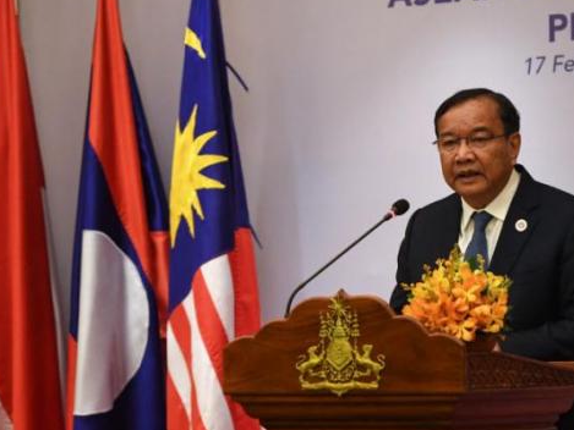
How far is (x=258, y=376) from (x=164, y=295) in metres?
4.54

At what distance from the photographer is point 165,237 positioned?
350 inches

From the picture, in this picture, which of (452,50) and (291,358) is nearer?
(291,358)

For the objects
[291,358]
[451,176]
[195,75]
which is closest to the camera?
[291,358]

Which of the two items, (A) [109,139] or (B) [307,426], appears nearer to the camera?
(B) [307,426]

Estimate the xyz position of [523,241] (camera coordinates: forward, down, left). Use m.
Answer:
(5.81, 0.07, -0.61)

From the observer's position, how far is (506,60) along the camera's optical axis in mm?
8536

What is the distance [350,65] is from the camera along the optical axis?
900 centimetres

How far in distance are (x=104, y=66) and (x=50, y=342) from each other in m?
1.14

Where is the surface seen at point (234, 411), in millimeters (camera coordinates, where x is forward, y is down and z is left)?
(8356, 732, 196)

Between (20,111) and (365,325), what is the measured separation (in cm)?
507

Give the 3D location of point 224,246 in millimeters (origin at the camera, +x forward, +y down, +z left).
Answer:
(8445, 118, 235)

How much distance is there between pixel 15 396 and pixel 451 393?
5.07 metres

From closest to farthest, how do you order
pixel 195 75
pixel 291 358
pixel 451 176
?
pixel 291 358 → pixel 451 176 → pixel 195 75

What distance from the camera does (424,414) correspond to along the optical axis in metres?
4.06

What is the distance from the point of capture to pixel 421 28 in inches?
346

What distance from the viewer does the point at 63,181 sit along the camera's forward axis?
9767mm

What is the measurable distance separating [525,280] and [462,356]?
1757 mm

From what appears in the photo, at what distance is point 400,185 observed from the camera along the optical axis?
881 cm

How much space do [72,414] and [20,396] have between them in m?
0.25

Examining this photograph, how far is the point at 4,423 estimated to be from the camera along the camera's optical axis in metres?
8.96

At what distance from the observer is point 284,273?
29.9 ft

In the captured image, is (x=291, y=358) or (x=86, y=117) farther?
(x=86, y=117)
